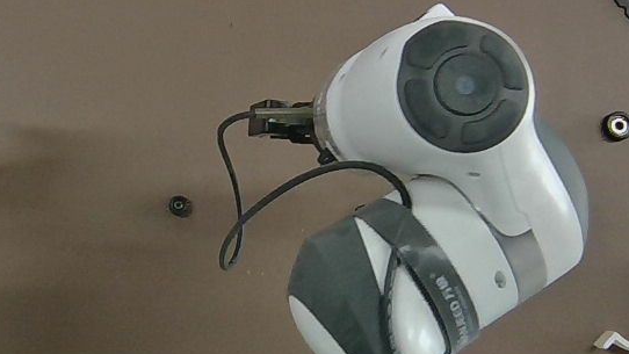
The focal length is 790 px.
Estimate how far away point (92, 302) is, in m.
0.86
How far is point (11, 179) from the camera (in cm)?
88.2
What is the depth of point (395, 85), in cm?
41.7
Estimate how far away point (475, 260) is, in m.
0.44
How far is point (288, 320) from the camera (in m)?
0.86
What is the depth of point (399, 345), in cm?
43.0
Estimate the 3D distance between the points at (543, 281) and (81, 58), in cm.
58.8
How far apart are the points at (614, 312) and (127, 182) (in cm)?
54.9
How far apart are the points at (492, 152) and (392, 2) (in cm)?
52.7
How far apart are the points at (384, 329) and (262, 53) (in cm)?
51.6
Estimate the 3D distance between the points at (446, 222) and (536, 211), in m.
0.05
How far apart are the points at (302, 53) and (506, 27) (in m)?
0.23
